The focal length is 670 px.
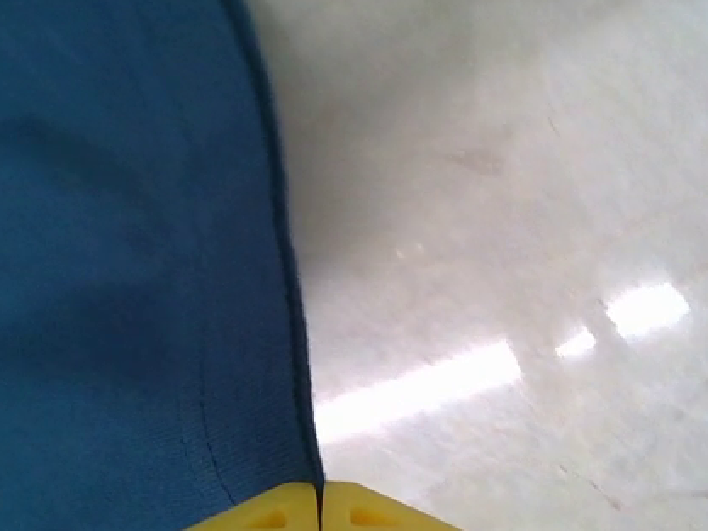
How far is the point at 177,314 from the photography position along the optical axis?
0.563 ft

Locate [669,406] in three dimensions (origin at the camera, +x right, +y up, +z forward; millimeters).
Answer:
(79, -36, 173)

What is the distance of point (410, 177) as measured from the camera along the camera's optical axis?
15.9 centimetres

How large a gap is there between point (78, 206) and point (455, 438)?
116mm

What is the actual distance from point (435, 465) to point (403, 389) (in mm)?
25

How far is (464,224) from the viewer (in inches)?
6.36

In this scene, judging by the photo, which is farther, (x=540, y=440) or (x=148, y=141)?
(x=540, y=440)

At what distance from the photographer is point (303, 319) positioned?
0.171 m

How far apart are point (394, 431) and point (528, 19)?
0.107 meters

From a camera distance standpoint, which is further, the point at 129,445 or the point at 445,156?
the point at 129,445

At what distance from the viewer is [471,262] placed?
16.4cm

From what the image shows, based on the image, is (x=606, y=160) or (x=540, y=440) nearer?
(x=606, y=160)

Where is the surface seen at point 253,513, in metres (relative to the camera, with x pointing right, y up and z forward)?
(-0.012, -0.030, 0.079)

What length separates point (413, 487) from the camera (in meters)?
0.186

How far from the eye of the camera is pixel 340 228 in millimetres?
164

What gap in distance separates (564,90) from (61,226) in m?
0.126

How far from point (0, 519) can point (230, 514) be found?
0.164 meters

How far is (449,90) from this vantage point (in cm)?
15.2

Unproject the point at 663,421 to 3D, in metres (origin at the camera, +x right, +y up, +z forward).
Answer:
(0.078, -0.040, 0.174)

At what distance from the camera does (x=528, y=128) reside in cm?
15.3

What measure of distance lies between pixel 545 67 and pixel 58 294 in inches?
5.24
